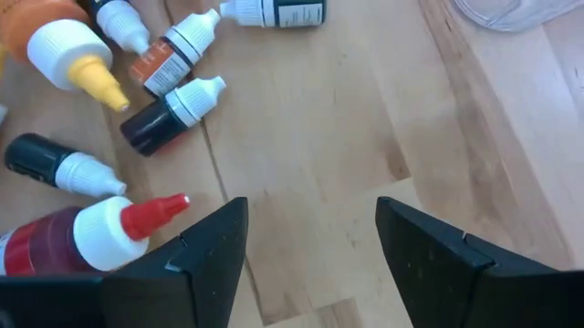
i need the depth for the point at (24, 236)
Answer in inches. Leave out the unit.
4.3
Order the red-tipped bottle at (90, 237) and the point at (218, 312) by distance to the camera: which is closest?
point at (218, 312)
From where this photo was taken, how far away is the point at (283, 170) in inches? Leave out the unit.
5.6
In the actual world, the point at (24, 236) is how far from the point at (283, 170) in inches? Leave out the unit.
4.1
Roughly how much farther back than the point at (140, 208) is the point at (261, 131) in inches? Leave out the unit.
0.9
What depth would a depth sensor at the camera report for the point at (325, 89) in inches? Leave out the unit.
5.7
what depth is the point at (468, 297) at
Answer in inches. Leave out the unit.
2.4
